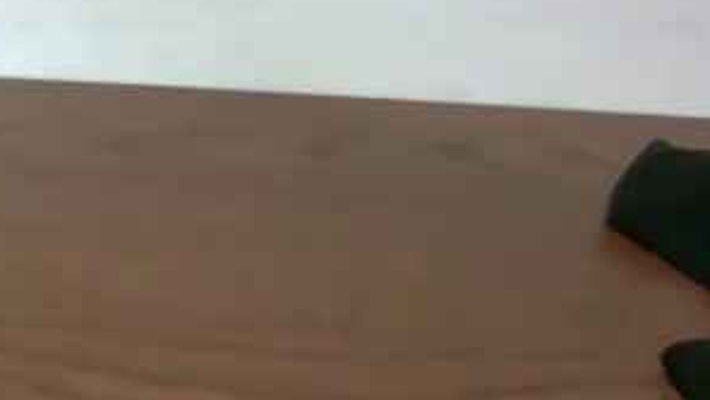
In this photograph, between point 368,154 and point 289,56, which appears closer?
point 368,154

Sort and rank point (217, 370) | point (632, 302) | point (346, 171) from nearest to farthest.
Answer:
1. point (217, 370)
2. point (632, 302)
3. point (346, 171)

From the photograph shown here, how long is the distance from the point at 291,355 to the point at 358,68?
11.68 inches

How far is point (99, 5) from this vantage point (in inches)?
22.11

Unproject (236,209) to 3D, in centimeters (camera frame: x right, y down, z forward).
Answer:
(-7.0, 0.6, 45.3)

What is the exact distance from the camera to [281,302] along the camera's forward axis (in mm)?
381

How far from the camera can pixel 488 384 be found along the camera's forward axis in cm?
35.0

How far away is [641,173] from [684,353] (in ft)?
0.516

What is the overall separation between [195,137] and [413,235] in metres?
0.173

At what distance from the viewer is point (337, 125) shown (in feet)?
1.850

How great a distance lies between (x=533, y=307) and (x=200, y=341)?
0.540ft

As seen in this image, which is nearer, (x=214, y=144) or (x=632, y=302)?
(x=632, y=302)

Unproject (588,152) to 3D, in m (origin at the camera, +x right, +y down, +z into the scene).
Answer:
(0.151, -0.030, 0.565)

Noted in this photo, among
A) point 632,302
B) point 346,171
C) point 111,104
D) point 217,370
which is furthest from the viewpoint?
point 111,104

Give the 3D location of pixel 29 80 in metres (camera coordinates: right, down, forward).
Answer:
(-0.255, -0.096, 0.586)

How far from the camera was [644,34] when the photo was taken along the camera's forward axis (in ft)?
1.961

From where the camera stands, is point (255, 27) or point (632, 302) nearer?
point (632, 302)

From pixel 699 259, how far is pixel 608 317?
0.075 m

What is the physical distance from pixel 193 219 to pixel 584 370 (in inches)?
8.42

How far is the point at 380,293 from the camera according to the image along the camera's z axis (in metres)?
0.399

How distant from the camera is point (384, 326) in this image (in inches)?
14.81

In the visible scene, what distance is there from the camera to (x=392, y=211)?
1.538 ft

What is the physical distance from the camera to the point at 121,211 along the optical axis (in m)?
0.436
